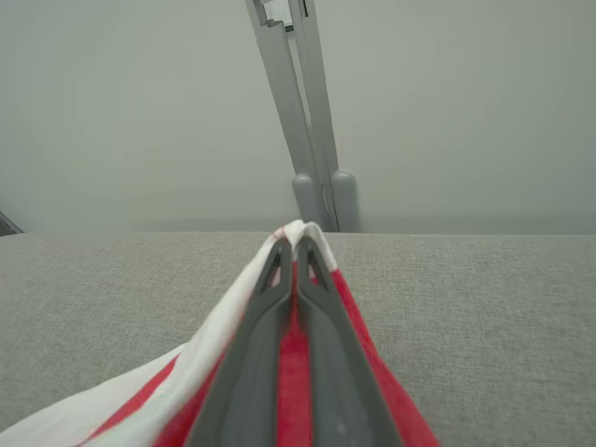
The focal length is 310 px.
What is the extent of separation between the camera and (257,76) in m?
0.411

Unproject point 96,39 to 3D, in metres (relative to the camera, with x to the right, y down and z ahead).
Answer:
(-0.283, -0.260, 0.406)

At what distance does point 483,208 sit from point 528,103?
167 mm

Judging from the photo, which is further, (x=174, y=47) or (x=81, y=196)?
(x=81, y=196)

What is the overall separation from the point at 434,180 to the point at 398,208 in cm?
7.3

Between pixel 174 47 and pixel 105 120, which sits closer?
pixel 174 47

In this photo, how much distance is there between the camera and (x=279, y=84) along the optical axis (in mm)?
413

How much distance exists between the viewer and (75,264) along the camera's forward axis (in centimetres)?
30.0

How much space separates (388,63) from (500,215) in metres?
0.301

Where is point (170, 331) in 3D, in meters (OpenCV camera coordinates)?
(-0.092, 0.078, 0.216)

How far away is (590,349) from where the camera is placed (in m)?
0.161

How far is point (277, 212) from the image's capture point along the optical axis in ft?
1.886

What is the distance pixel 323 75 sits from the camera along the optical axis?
0.395 metres

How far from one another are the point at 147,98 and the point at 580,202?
663 mm

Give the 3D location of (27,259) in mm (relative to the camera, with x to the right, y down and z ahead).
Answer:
(-311, 42, 330)

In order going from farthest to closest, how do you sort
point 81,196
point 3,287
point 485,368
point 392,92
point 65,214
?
point 65,214 → point 81,196 → point 392,92 → point 3,287 → point 485,368

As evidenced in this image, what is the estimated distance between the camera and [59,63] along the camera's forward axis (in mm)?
438

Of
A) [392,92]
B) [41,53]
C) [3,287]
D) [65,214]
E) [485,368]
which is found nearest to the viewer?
[485,368]

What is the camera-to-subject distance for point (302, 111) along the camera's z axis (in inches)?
17.09

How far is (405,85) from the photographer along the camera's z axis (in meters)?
0.386

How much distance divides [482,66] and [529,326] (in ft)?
1.021

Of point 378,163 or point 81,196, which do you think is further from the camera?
point 81,196

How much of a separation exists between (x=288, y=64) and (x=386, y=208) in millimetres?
275
